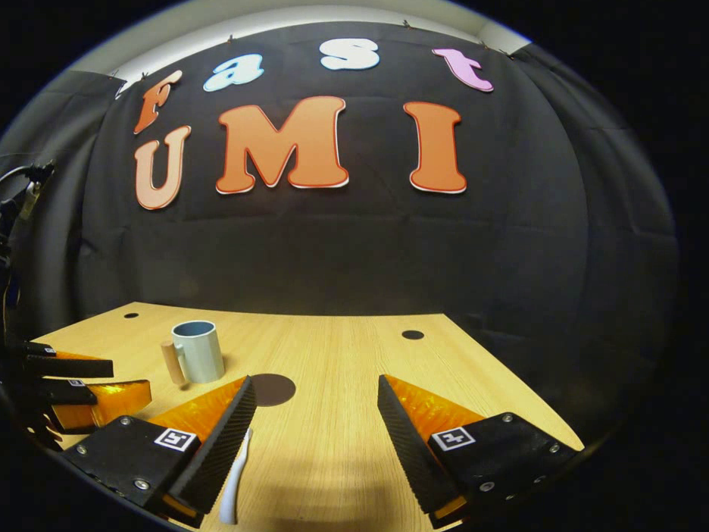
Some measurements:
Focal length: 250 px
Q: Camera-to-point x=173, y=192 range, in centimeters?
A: 55.2 cm.
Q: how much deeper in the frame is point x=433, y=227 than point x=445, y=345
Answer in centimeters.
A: 11.2 cm.
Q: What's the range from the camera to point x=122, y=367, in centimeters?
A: 24.0 cm.
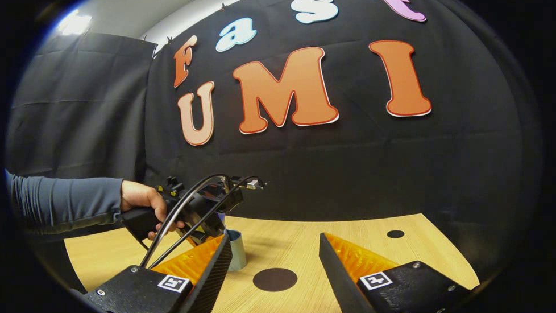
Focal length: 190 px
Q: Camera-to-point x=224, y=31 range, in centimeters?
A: 64.4 cm.
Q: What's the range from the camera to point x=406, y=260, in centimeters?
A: 24.8 cm.
